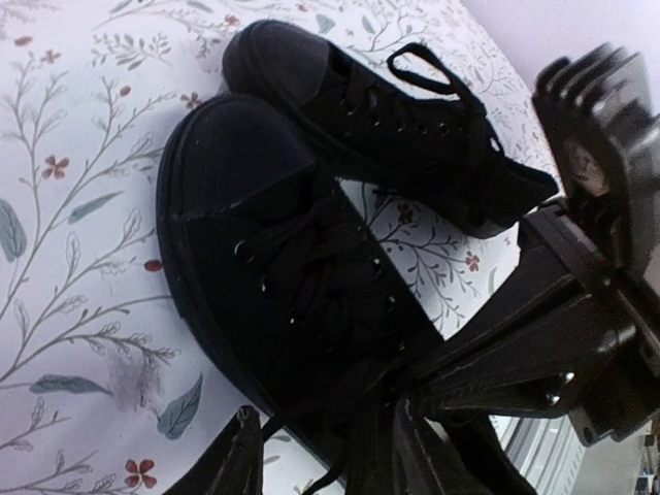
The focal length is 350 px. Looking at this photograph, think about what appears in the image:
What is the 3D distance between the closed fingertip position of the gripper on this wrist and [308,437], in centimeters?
4.0

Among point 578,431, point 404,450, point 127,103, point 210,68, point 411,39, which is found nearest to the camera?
point 404,450

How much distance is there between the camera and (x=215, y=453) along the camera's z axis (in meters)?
0.07

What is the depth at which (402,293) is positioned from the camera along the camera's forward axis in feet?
0.48

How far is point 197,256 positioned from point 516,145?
0.41m

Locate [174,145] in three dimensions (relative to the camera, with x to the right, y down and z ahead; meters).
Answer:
(-0.060, -0.038, 0.127)

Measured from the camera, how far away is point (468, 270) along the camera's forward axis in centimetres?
25.3

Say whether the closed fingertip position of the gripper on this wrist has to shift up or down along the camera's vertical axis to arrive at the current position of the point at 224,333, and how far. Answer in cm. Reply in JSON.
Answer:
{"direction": "up", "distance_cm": 1.9}

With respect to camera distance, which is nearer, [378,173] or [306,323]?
[306,323]

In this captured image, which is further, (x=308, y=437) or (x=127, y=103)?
(x=127, y=103)

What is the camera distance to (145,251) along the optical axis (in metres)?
0.14

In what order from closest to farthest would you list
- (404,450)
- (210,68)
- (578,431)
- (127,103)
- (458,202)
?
(404,450) < (578,431) < (127,103) < (210,68) < (458,202)

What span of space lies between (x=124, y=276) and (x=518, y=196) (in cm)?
24.7

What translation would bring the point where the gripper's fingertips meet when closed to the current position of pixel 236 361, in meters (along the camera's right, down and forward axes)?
(-0.034, -0.008, 0.029)

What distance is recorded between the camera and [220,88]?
18.9 cm

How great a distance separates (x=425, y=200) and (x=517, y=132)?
0.28 m

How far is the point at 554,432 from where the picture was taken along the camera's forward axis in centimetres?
25.8

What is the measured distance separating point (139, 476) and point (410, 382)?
0.12m

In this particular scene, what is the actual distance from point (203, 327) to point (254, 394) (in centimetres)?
3.3

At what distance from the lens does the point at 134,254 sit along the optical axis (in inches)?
5.46

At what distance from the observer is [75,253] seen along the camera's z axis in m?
0.12

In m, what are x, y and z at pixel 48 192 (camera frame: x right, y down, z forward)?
(-0.125, -0.023, 0.124)

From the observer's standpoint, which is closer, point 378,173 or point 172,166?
point 172,166

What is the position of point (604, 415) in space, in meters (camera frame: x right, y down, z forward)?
(0.111, 0.069, 0.098)

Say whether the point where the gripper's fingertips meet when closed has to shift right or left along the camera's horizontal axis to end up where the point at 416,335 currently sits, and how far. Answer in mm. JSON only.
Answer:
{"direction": "right", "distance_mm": 37}

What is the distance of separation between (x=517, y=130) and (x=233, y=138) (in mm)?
420

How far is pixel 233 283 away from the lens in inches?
4.91
